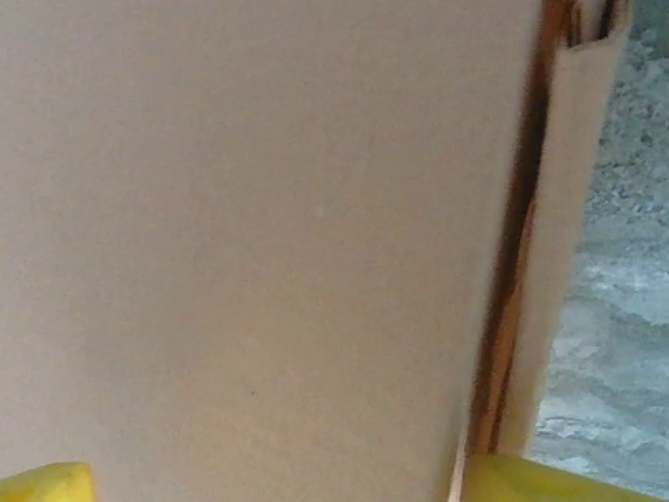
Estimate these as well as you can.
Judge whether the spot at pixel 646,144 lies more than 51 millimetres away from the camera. Yep
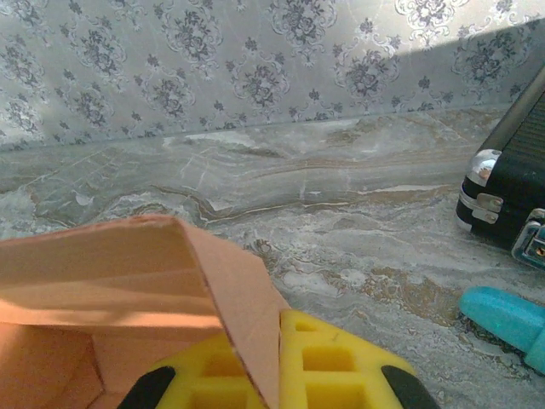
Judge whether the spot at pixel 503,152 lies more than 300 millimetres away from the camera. Nope
